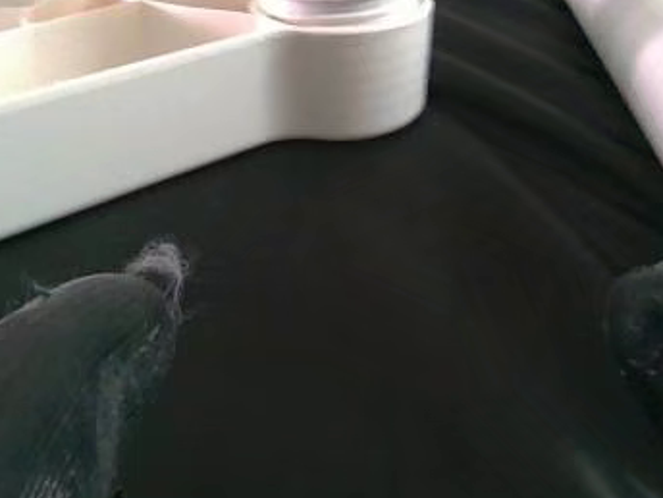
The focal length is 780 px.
please estimate depth for the surface at (365, 387)
Use centimetres. 16.7 centimetres
For my depth test, please say which of the surface at (78, 10) and the surface at (54, 228) is the farther object. The surface at (78, 10)
Which one is less deep in the scene, the surface at (465, 124) or the surface at (498, 470)? The surface at (498, 470)
